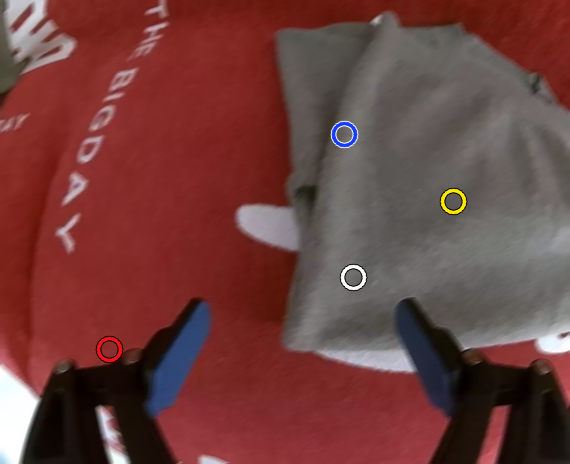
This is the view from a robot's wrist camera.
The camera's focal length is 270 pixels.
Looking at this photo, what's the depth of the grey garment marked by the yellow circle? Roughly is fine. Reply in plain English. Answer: The grey garment marked by the yellow circle sits about 0.16 metres away.
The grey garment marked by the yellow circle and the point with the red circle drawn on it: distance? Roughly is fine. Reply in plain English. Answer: 0.27 metres or so.
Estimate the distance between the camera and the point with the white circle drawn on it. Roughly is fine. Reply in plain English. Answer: Close to 0.15 metres.
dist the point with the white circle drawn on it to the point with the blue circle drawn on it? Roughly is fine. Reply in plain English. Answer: 0.09 metres
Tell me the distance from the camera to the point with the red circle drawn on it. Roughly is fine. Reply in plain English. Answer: 0.16 metres, roughly.
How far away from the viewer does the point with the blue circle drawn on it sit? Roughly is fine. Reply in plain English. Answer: Roughly 0.16 metres.
